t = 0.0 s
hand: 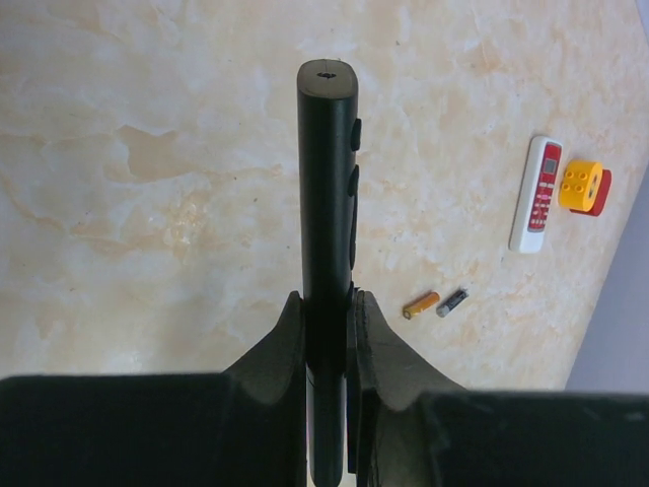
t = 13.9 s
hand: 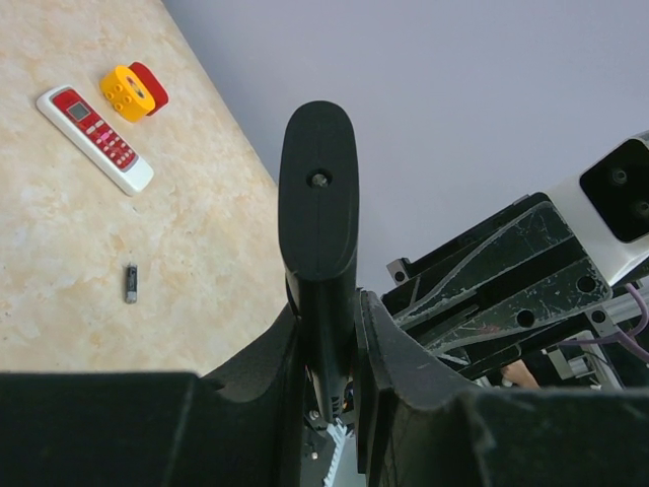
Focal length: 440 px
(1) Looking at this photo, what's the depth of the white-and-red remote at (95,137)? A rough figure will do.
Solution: I'd estimate 19 inches.
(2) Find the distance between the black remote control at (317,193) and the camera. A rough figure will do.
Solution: That's 3 inches.
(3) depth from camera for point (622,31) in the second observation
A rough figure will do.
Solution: Maybe 27 inches.
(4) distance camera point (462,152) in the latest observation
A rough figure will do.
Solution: Approximately 32 inches.
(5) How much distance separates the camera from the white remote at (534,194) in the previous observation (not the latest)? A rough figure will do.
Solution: The white remote at (534,194) in the previous observation (not the latest) sits about 19 inches away.
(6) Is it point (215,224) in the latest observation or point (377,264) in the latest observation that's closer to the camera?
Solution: point (215,224) in the latest observation
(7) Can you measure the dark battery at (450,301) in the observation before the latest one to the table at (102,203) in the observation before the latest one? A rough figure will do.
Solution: Straight line: 13 inches.
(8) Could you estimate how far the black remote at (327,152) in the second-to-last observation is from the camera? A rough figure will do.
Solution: Somewhere near 4 inches.
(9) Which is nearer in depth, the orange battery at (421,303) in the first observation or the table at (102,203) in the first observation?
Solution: The table sits closer.
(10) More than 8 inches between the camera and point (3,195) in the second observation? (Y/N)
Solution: Y
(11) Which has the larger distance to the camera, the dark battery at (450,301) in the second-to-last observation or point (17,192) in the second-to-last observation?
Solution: The dark battery at (450,301) in the second-to-last observation, I'd say.
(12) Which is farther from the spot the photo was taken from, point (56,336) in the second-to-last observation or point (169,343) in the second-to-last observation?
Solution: Farther: point (169,343) in the second-to-last observation
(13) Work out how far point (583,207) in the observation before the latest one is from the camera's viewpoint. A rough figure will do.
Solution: The depth is 21 inches.
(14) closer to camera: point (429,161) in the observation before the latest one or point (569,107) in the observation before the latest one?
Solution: The closer one is point (429,161) in the observation before the latest one.
